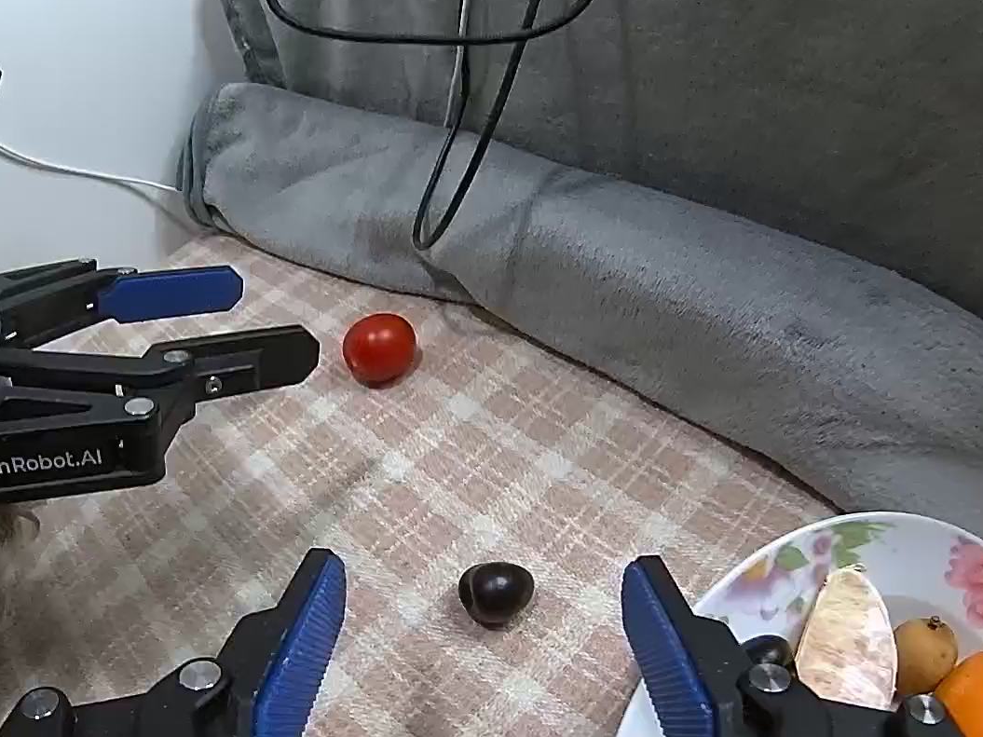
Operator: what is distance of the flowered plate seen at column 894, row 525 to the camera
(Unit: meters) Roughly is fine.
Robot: Around 0.15 meters
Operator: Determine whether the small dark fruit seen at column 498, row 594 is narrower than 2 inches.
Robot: Yes
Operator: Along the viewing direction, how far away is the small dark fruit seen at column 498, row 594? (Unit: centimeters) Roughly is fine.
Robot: Around 18 centimeters
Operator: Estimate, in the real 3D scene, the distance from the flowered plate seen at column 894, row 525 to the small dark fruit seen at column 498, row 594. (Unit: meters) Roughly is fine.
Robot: Around 0.14 meters
